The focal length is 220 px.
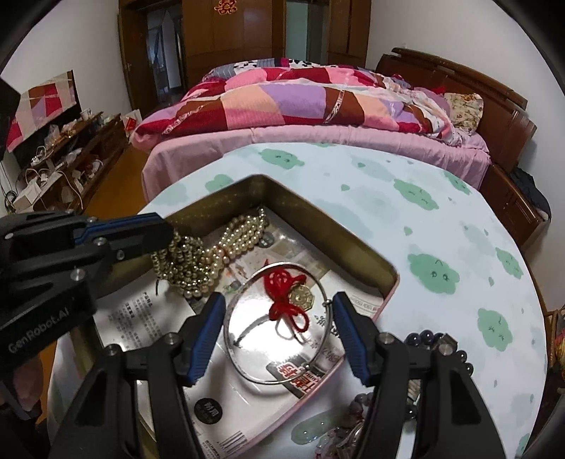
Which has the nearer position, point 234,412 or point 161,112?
point 234,412

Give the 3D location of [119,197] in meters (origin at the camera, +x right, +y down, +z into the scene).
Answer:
(-1.089, -0.304, 1.204)

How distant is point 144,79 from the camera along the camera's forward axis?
2229 mm

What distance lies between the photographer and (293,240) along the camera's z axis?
0.191 m

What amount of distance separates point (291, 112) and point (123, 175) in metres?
1.463

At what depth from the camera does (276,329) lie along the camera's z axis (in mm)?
142

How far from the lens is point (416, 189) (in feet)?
0.798

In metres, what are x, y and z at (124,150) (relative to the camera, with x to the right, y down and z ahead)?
(-1.535, -0.916, 1.665)

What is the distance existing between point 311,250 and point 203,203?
9.8 cm

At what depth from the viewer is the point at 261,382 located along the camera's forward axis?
0.376ft

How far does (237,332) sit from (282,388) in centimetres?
5.0

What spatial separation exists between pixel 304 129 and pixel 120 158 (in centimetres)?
186.7

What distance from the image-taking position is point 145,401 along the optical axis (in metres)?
0.094

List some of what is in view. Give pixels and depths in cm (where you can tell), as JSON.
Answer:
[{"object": "red cord charm", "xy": [286, 304]}, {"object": "silver bangle", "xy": [244, 367]}, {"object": "pearl necklace", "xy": [205, 254]}, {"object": "gold tin box", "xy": [311, 208], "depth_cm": 16.2}]

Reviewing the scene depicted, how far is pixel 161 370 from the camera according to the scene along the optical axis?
0.056 m

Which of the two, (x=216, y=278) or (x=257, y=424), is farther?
(x=216, y=278)

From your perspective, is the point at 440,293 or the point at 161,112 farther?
the point at 161,112

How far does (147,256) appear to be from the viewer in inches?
6.02
